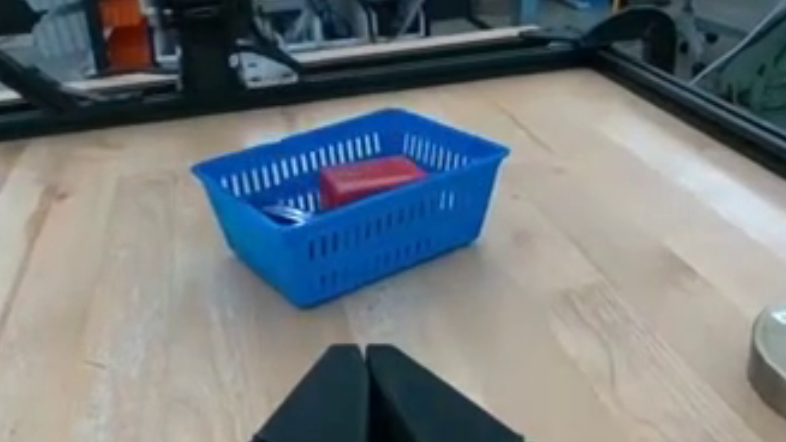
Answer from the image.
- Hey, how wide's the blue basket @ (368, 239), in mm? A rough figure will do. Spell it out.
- one hundred sixty-two millimetres
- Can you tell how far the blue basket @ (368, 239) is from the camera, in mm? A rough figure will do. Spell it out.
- four hundred ten millimetres
